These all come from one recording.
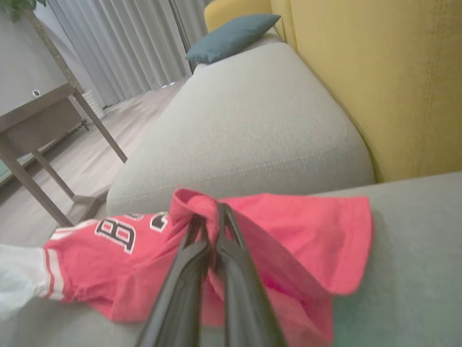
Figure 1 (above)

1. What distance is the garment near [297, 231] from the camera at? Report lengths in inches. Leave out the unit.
8.3
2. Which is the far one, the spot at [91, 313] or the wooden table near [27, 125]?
wooden table near [27, 125]
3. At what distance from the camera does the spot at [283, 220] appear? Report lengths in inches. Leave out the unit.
8.7
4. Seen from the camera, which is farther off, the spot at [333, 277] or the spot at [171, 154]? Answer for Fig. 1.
spot at [171, 154]
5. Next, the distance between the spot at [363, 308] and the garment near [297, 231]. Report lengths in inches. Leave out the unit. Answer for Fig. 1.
2.9
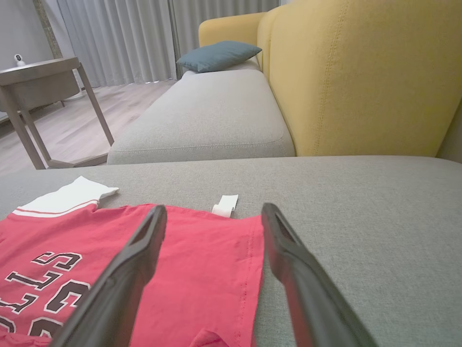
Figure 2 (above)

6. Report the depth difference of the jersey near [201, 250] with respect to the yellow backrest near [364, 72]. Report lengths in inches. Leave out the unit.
-9.5
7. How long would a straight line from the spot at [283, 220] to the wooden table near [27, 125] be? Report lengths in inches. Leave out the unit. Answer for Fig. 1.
40.1
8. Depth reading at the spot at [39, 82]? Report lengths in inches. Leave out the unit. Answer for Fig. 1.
107.8
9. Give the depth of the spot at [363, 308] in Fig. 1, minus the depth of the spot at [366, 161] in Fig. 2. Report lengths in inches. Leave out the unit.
-12.2
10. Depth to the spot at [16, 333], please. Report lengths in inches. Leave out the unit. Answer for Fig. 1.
8.5
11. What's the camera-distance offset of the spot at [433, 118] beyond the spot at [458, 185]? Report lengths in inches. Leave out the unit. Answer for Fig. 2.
6.3
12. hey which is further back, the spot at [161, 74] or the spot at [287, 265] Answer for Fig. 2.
spot at [161, 74]
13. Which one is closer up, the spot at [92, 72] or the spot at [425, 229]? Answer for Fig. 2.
spot at [425, 229]
